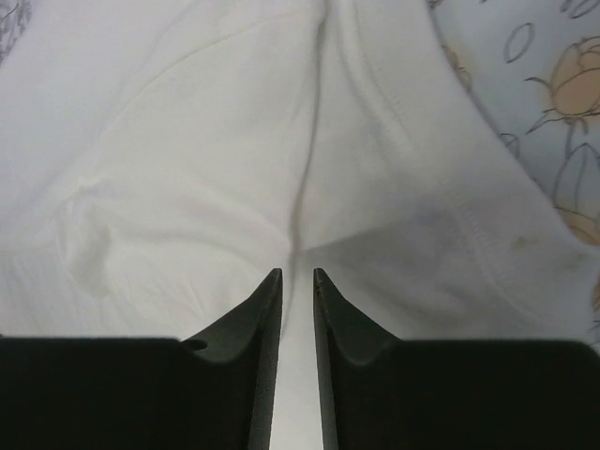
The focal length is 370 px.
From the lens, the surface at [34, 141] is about 0.27 m away.
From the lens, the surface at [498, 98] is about 0.11 m away.
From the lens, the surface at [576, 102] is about 0.10 m away.
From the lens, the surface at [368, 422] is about 0.04 m away.
